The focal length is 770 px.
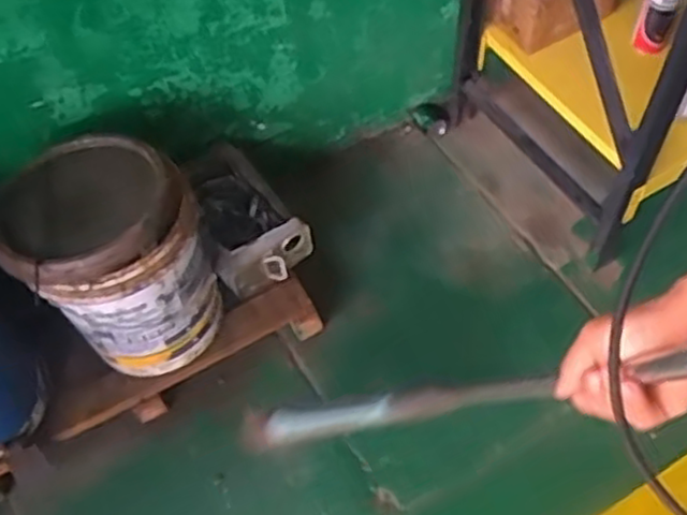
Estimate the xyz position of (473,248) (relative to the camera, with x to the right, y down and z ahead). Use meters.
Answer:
(0.265, -0.019, 1.557)

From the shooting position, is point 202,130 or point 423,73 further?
point 423,73

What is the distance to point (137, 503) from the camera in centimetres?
130.1

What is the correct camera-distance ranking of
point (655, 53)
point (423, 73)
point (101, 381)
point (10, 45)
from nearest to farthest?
point (10, 45)
point (101, 381)
point (655, 53)
point (423, 73)

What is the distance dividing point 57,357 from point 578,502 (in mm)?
867

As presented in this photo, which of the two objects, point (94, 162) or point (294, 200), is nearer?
point (94, 162)

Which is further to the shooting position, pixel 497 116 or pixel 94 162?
pixel 497 116

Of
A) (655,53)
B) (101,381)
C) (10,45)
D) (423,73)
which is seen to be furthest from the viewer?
(423,73)

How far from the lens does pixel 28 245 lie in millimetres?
1125

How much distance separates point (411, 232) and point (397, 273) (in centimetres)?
13.5

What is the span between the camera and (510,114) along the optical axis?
5.616 feet

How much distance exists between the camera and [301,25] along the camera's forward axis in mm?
1376

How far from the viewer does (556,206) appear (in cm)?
161.0

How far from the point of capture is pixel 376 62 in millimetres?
1535

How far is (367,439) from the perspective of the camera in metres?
1.32

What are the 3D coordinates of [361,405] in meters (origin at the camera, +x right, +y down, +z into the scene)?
(0.026, 0.216, 1.125)

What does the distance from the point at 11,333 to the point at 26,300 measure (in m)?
0.06

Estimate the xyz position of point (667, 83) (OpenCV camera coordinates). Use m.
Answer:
(0.468, -0.252, 1.093)

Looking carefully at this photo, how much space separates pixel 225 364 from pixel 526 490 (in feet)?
1.83

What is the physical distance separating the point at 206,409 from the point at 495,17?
0.93 metres

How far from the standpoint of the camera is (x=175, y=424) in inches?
53.55

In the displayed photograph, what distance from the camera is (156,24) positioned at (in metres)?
1.24

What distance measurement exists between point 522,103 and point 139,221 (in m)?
0.97
